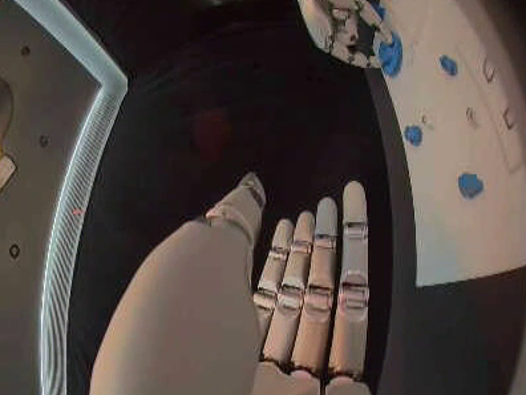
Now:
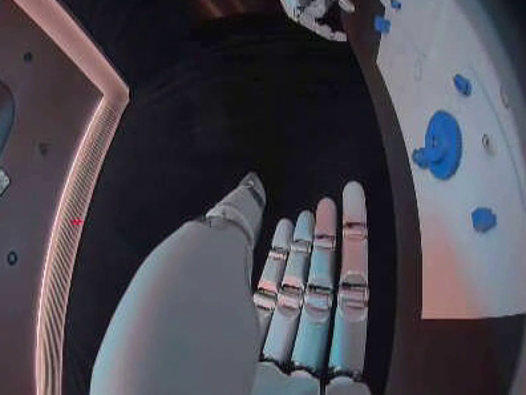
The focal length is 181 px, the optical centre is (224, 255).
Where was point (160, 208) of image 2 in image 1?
[161, 195]
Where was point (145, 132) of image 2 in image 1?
[145, 121]
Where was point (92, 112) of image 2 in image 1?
[91, 103]
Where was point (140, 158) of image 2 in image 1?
[140, 148]
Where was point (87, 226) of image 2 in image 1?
[88, 218]
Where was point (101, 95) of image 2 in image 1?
[99, 85]
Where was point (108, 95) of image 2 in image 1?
[106, 85]
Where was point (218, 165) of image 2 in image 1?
[219, 152]
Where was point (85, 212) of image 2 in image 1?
[86, 203]
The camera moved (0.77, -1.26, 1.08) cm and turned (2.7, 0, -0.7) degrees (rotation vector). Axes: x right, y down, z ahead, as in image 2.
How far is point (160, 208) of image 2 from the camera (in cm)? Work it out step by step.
In image 1: (161, 195)
Lens distortion: too large to triangulate
Estimated depth ≈ 81.4 cm
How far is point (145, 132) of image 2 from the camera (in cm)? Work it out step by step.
In image 1: (145, 121)
Lens distortion: too large to triangulate
Estimated depth ≈ 106.3 cm
